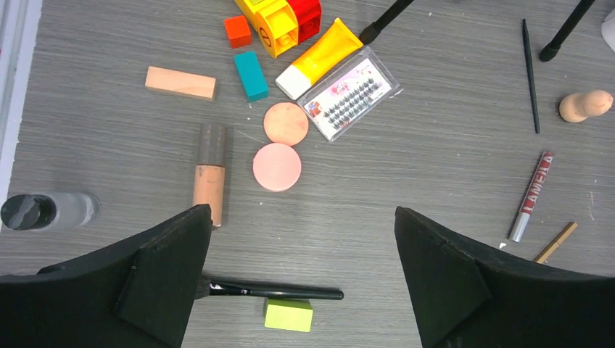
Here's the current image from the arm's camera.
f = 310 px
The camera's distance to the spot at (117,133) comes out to 13.8 in.
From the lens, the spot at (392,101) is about 15.8 in away.
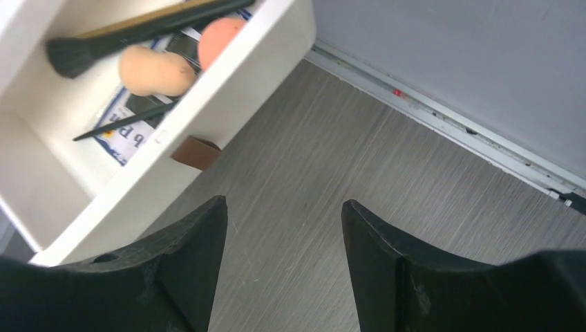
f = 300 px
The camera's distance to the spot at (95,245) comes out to 8.3 in.
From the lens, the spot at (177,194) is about 9.9 in away.
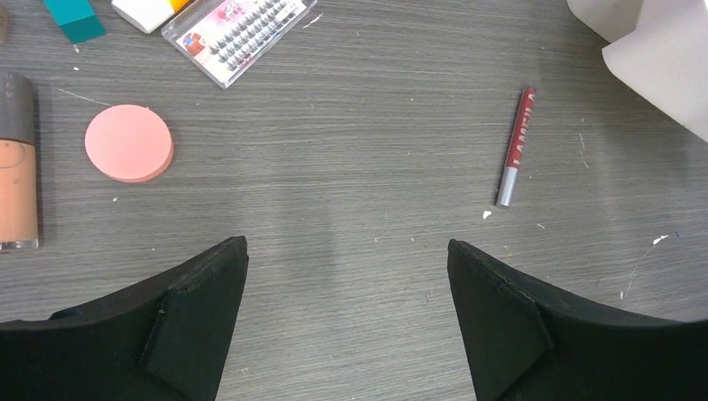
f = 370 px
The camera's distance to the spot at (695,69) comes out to 11.7 in.
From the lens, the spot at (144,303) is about 3.1 in away.
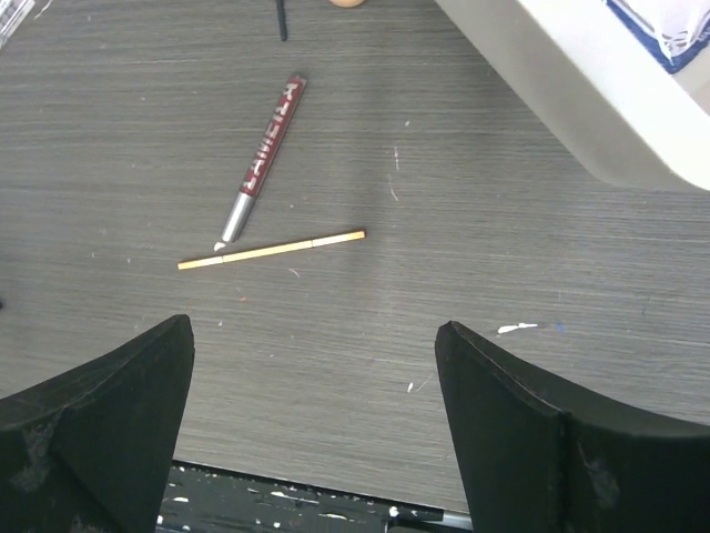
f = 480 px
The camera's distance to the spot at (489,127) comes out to 13.2 in.
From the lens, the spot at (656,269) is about 13.1 in away.
